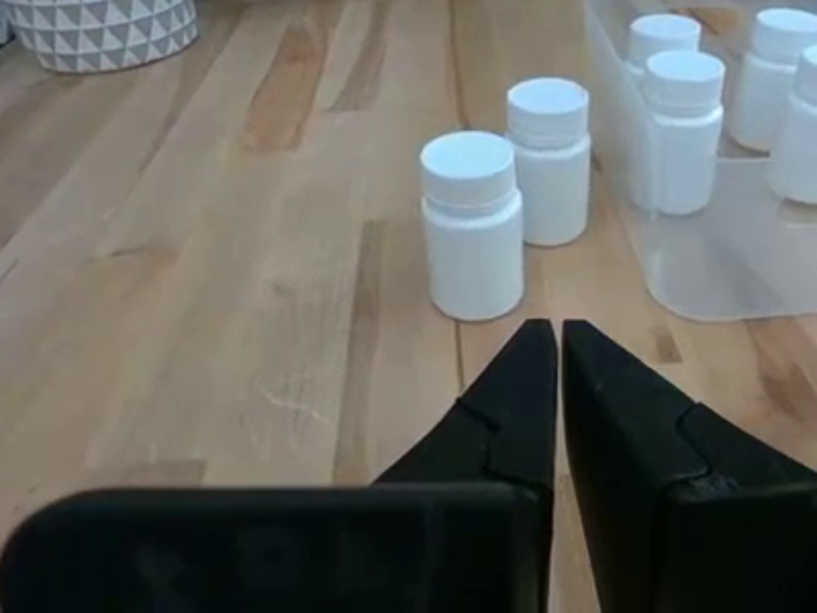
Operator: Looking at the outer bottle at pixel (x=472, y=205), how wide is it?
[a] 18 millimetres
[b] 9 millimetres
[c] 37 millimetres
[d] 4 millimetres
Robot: [c] 37 millimetres
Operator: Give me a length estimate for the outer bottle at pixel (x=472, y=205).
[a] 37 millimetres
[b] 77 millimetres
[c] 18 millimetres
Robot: [b] 77 millimetres
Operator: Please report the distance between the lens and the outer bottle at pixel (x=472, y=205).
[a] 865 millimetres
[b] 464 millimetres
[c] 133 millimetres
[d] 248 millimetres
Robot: [d] 248 millimetres
